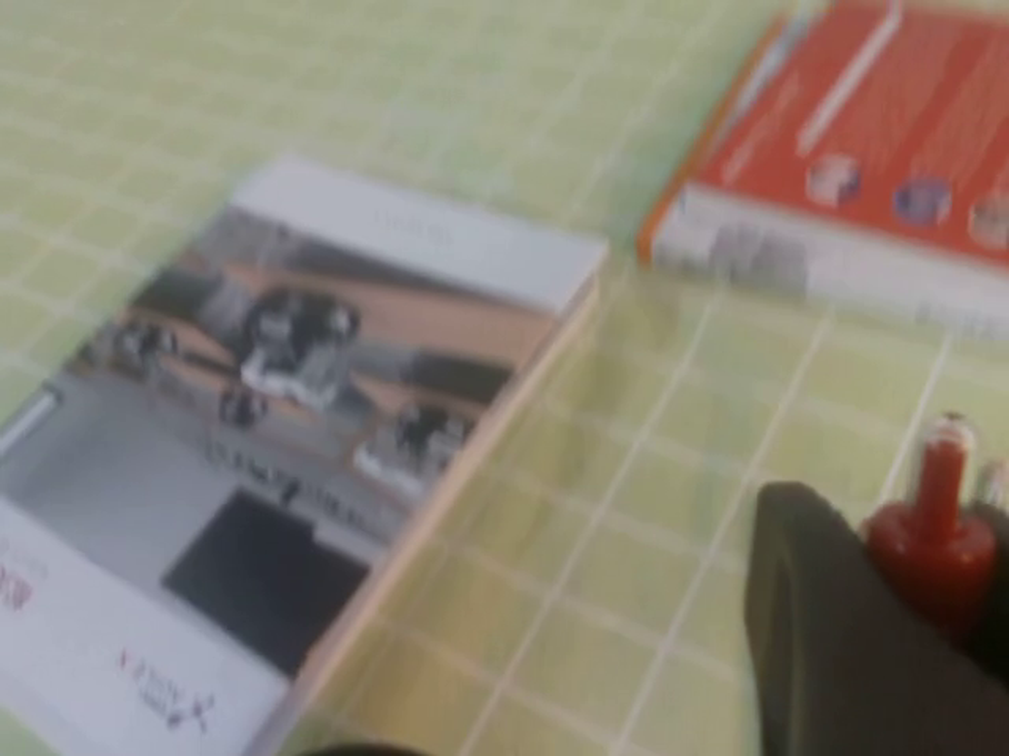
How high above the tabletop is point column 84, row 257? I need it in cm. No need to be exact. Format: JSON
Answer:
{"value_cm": 0}
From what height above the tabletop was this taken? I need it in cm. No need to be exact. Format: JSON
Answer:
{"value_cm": 34}
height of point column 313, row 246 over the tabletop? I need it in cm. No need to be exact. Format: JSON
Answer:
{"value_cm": 3}
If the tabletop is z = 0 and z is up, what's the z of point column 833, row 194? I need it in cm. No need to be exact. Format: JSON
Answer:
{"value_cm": 3}
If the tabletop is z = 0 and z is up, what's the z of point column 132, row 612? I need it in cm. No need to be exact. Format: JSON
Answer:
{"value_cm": 3}
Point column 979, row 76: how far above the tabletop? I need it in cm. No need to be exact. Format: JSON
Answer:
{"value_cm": 3}
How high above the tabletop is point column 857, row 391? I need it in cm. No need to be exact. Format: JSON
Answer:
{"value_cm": 0}
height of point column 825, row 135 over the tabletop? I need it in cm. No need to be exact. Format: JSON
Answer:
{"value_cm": 3}
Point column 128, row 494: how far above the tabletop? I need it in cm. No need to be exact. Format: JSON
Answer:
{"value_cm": 3}
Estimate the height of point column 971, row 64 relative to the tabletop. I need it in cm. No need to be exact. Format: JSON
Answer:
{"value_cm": 3}
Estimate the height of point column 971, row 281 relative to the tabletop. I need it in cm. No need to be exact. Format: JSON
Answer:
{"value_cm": 3}
